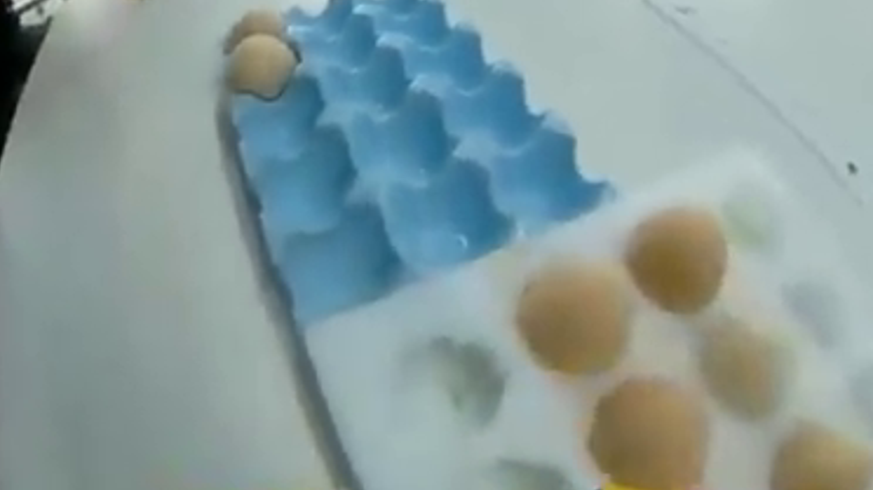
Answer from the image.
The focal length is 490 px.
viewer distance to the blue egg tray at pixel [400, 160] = 22 centimetres
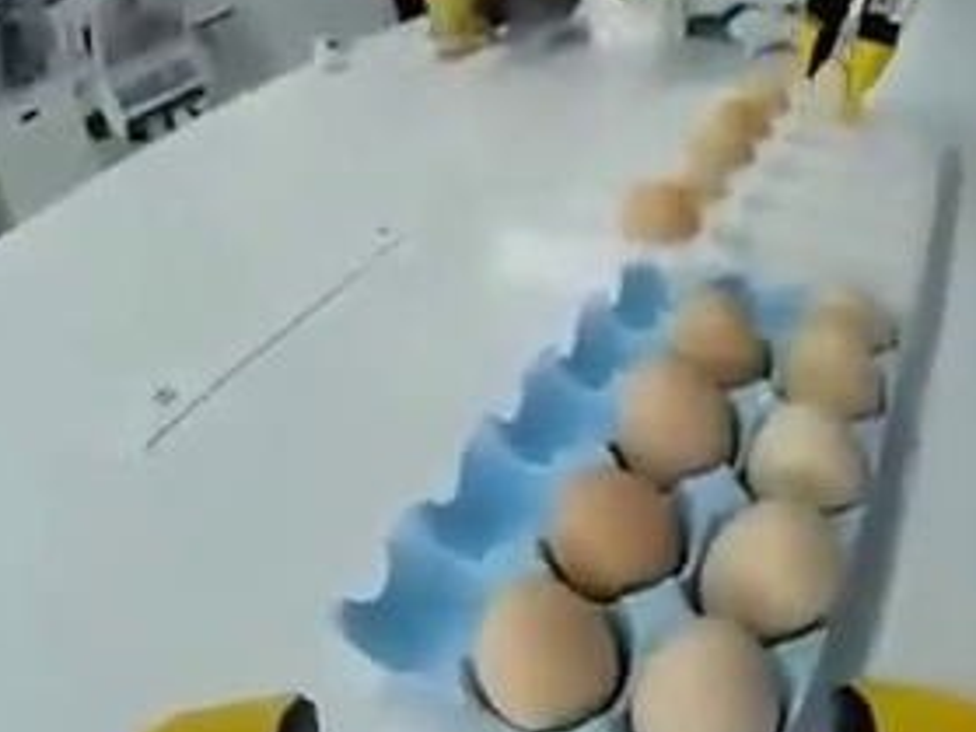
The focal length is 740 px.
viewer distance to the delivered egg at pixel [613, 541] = 22 centimetres
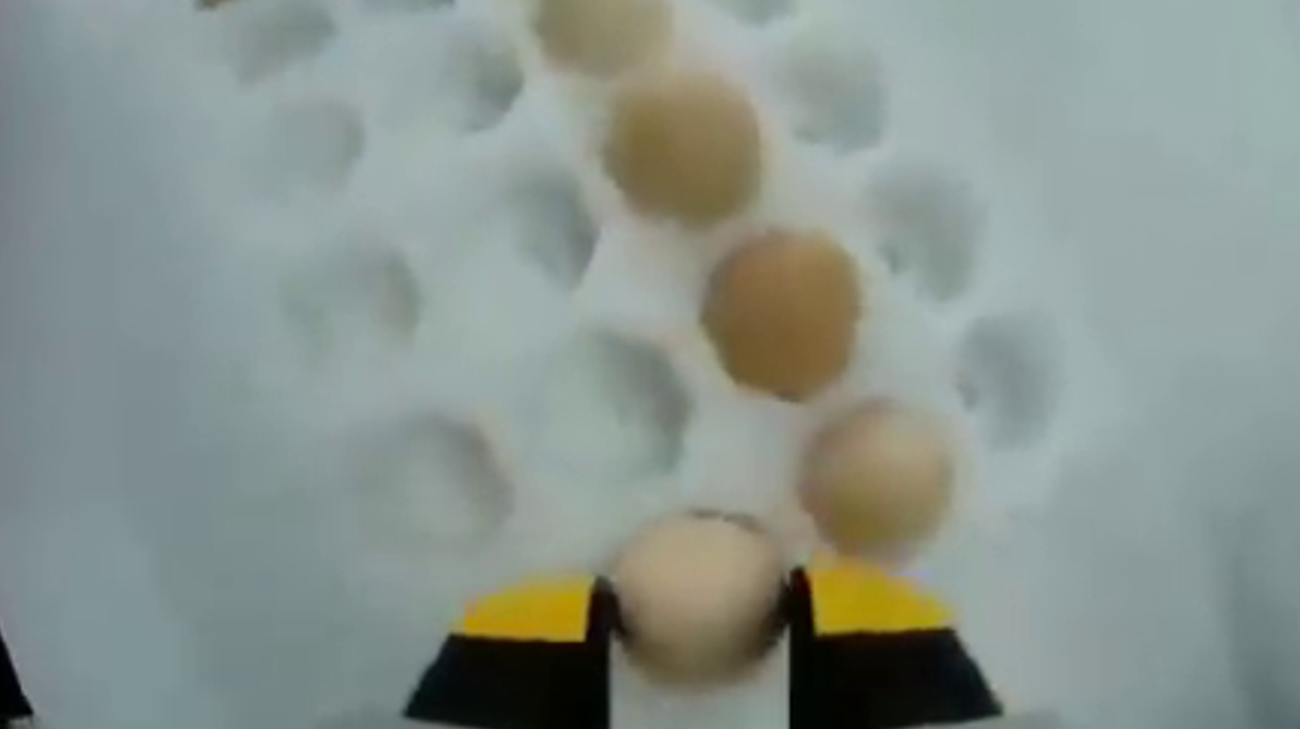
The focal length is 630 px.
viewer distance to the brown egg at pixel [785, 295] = 15 centimetres
